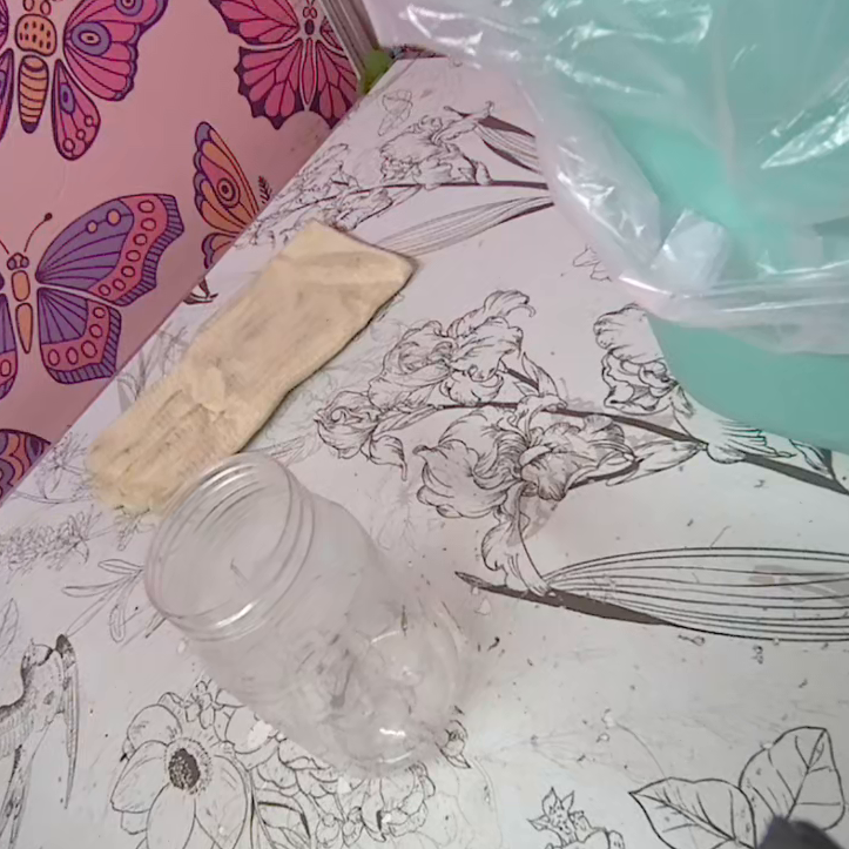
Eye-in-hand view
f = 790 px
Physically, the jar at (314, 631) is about 13 cm in length.
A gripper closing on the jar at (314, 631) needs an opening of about 7 cm.
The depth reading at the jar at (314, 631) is 26 cm.
